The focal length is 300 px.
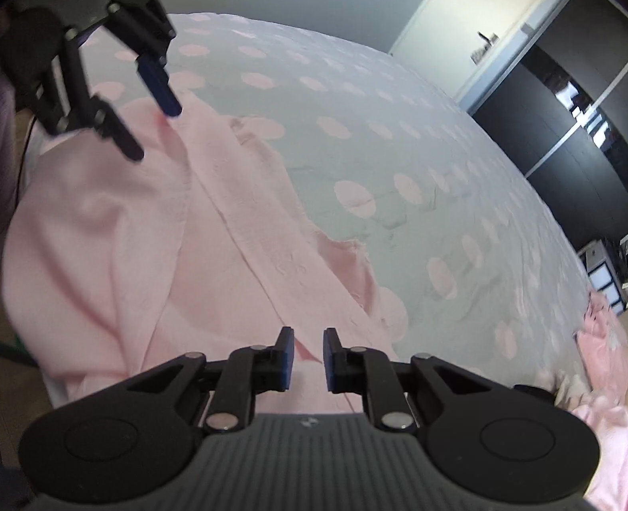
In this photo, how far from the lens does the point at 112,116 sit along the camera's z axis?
13.8 cm

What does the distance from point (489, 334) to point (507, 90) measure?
7.589ft

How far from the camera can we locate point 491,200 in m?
0.737

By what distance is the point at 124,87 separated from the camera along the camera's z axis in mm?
370

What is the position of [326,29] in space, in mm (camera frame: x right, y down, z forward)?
(100, -1714, 1794)

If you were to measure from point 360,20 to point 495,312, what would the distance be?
240.1 centimetres

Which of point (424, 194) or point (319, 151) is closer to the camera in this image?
point (319, 151)

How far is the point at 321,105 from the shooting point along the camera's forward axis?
571mm

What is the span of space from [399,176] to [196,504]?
569 mm

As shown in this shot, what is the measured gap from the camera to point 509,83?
1690 mm

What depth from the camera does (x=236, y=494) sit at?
35 millimetres

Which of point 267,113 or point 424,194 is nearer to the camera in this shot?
point 267,113

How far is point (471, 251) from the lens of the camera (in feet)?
1.699

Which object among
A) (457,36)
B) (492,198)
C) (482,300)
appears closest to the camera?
(482,300)

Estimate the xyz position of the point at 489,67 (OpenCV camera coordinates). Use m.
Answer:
(1.383, -1.498, 1.708)

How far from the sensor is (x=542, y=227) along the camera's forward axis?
35.71 inches

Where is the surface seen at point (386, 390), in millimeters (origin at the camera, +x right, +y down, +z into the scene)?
(18, 34, 68)

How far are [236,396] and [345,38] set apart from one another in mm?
2614

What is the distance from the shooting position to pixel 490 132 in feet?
6.475

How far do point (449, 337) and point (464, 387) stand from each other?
342 millimetres

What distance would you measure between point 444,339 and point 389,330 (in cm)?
9.6

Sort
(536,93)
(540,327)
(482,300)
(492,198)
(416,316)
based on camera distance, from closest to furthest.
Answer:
(416,316), (482,300), (540,327), (492,198), (536,93)

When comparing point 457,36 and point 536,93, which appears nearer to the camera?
point 536,93
